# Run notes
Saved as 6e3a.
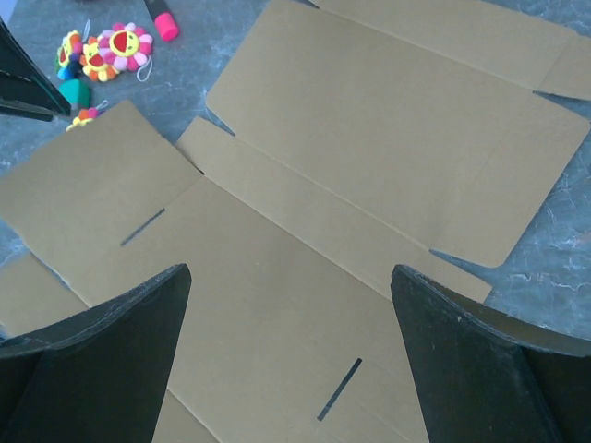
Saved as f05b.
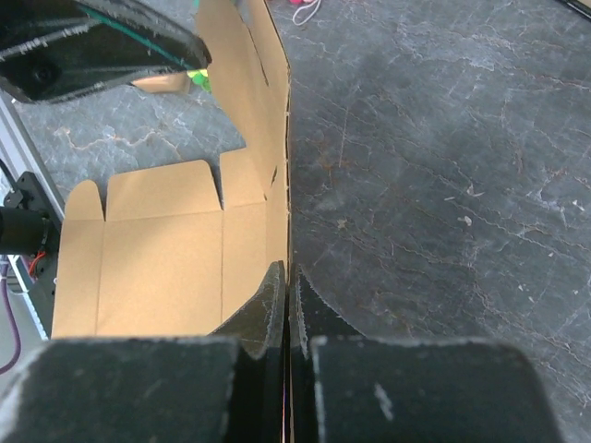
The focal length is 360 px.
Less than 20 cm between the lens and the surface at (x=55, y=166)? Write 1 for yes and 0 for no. 0
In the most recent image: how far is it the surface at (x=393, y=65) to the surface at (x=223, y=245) 24.1 cm
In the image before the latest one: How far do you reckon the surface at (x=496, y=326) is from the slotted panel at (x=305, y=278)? 28.4 cm
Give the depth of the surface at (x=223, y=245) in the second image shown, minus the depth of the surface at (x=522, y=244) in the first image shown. 5.8 cm
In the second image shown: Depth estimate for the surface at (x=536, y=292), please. 27.2 cm
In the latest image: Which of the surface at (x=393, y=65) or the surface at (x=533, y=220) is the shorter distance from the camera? the surface at (x=533, y=220)
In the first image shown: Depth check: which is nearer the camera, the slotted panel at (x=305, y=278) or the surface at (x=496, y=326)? the surface at (x=496, y=326)
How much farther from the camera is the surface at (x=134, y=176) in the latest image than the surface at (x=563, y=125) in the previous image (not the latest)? 11.3 cm
